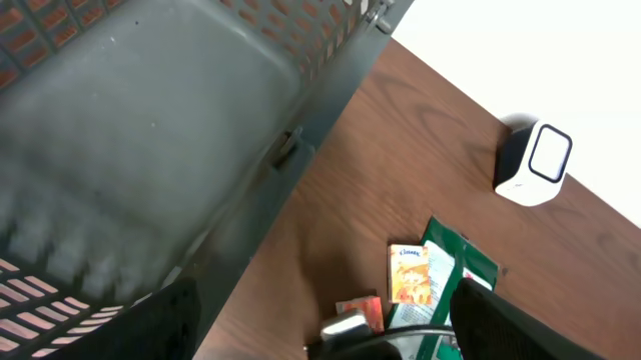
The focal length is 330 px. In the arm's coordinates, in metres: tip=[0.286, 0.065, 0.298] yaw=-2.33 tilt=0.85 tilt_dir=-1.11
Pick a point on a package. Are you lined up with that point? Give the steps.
Package: at (408, 276)
Spot straight below the gripper: (223, 290)
Offset right in the picture ~ 0.226 m
Offset up in the picture ~ 0.020 m
Picture right, in the arm's axes = (cos(yaw), sin(yaw)) = (cos(-2.33), sin(-2.33)) = (-0.688, -0.725)
Picture up, in the arm's axes = (-sin(yaw), cos(yaw)) = (0.725, -0.688)
Move = offset right * picture right + offset up * picture up = 0.226 * (-0.688, -0.725) + 0.020 * (0.725, -0.688) = (-0.141, -0.178) m
New position = tip + move = (0.286, 0.065) + (-0.141, -0.178) = (0.145, -0.113) m
Length of the move = sqrt((-0.141)**2 + (-0.178)**2) = 0.227 m
Lined up (within 0.02 m)? 0.227 >= 0.02, so no
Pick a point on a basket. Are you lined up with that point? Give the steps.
Basket: at (156, 88)
Spot straight below the gripper: (223, 290)
Offset right in the picture ~ -0.101 m
Offset up in the picture ~ 0.225 m
Picture right, in the arm's axes = (cos(yaw), sin(yaw)) = (cos(-2.33), sin(-2.33)) = (-0.688, -0.725)
Picture up, in the arm's axes = (-sin(yaw), cos(yaw)) = (0.725, -0.688)
Move = offset right * picture right + offset up * picture up = -0.101 * (-0.688, -0.725) + 0.225 * (0.725, -0.688) = (0.233, -0.082) m
New position = tip + move = (0.286, 0.065) + (0.233, -0.082) = (0.519, -0.017) m
Length of the move = sqrt(0.233**2 + (-0.082)**2) = 0.247 m
Lined up (within 0.02 m)? 0.247 >= 0.02, so no
